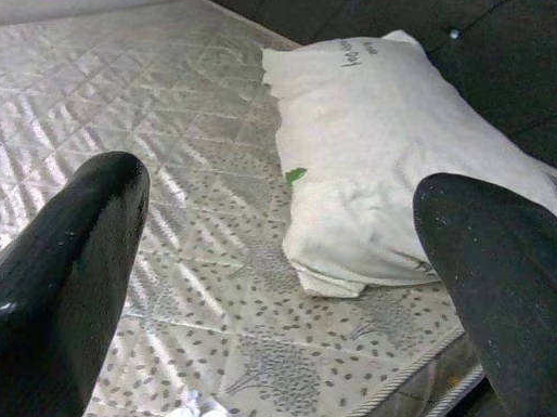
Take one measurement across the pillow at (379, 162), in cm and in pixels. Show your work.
True size ≈ 29.4 cm
Opposite edges: (286, 176), (512, 143)
Apparent size = √((512 − 286)² + (176 − 143)²) = 228 px
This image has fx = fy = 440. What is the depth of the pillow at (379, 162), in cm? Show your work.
Distance from the camera = focal length × true size / apparent size = 440 × 29.4 / 228 = 56.7 cm
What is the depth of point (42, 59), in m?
1.057
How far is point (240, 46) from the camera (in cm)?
119.0
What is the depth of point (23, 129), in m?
0.800
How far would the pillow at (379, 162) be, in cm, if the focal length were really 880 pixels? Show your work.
Distance from the camera = focal length × true size / apparent size = 880 × 29.4 / 228 = 113.5 cm
